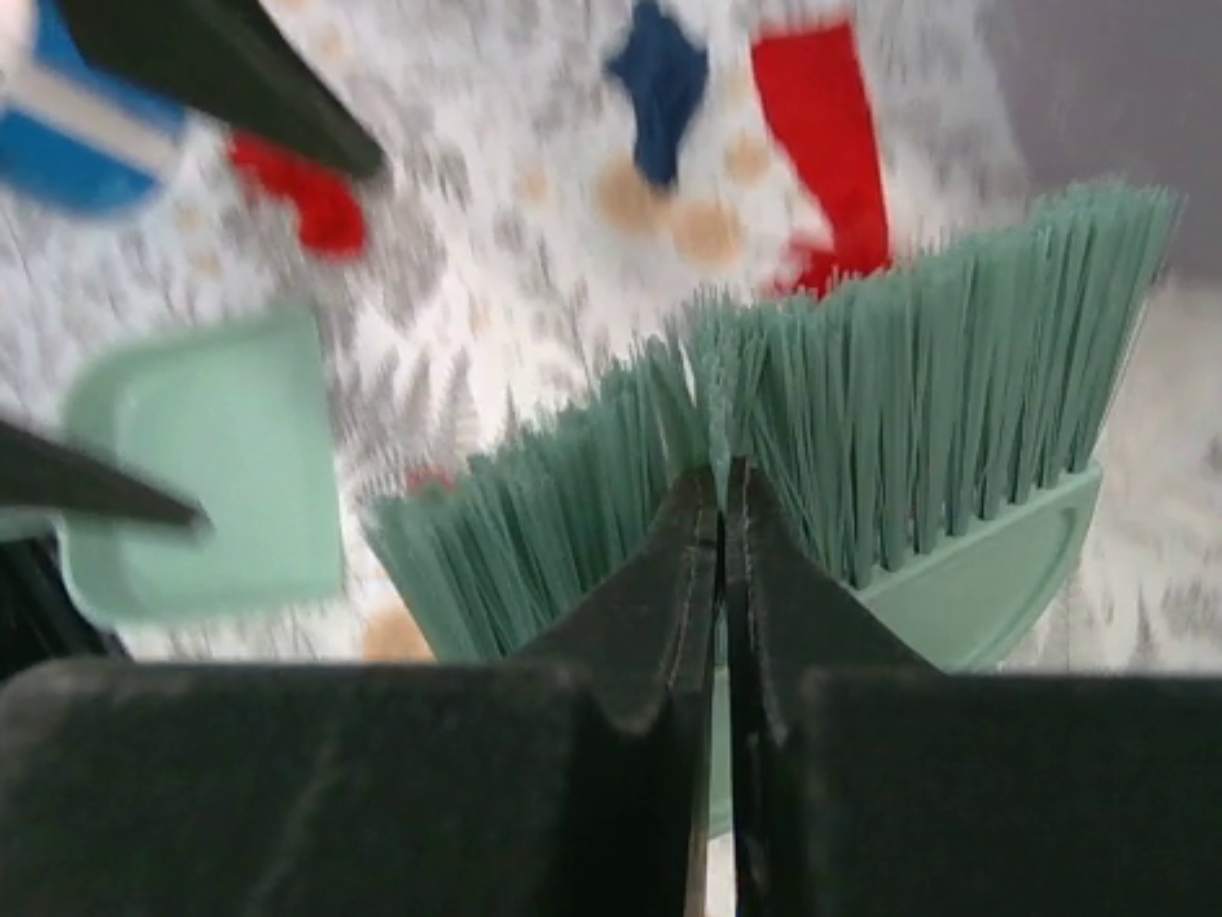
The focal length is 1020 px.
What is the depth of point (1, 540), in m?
0.520
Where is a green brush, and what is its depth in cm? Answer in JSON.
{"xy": [922, 407], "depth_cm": 16.1}
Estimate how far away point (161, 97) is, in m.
0.241
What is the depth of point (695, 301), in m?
0.462
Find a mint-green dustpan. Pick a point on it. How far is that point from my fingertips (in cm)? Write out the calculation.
Where the fingertips would meet: at (726, 492), depth ≈ 14.9 cm
Mint-green dustpan: at (213, 413), depth ≈ 50.6 cm
Forward = object depth - fingertip depth = 50.6 - 14.9 = 35.7 cm
Right of the fingertips ≈ -26.0 cm
Down from the fingertips ≈ 0.7 cm
Distance = √(forward² + right² + down²) = √(35.7² + (-26.0)² + 0.7²) = 44.2 cm
